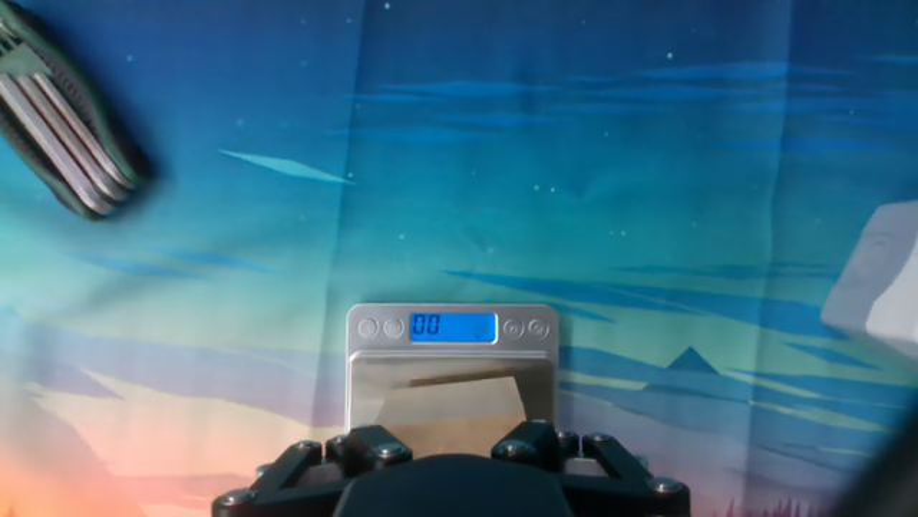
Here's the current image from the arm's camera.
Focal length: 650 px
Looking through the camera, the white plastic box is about 30 centimeters away.
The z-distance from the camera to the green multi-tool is 31 centimeters.
